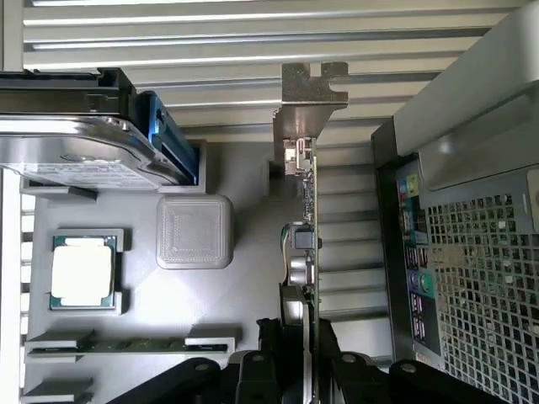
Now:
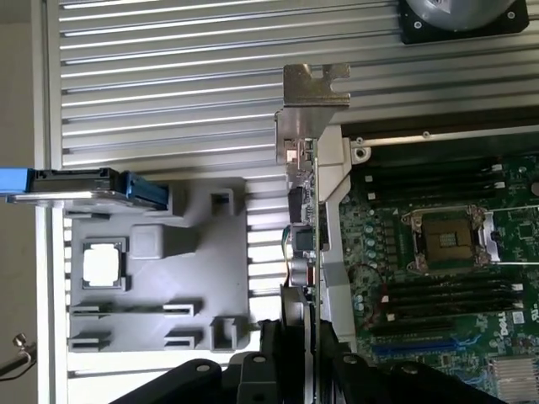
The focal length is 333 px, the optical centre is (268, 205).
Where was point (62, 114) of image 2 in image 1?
[25, 37]
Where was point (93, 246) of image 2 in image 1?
[69, 241]
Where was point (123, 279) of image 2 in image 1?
[118, 294]
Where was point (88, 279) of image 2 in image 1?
[58, 295]
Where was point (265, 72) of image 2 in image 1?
out of view
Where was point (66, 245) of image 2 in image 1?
[24, 239]
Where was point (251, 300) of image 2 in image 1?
hidden
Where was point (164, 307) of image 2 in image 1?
[186, 342]
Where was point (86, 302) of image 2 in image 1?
[54, 332]
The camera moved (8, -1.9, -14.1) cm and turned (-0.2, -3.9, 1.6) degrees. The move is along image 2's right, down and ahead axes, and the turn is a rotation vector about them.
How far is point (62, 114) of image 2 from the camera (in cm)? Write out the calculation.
In image 1: (25, 37)
Lens distortion: small
With the camera's turn undone = (25, 37) rotated by (0.2, 3.9, -1.6) degrees = (53, 50)
Disparity in y = 50 − 114 = -64 px
Pixels from centre = 50 − 205 = -155 px
Depth = (focal length × move down − pixels from centre × move ahead) ÷ disparity = (333 × (-1.9) − (-155) × (-14.1)) ÷ (-64) = (-632.7 − 2185.5) ÷ (-64) = -2818.2 ÷ (-64) = 44.0 cm
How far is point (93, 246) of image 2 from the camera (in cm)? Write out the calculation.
In image 1: (69, 241)
Lens distortion: small
With the camera's turn undone = (69, 241) rotated by (0.2, 3.9, -1.6) degrees = (100, 244)
Disparity in x = 100 − 93 = 7 px, too small to triangulate
Depth by eye ≈ 39.8 cm
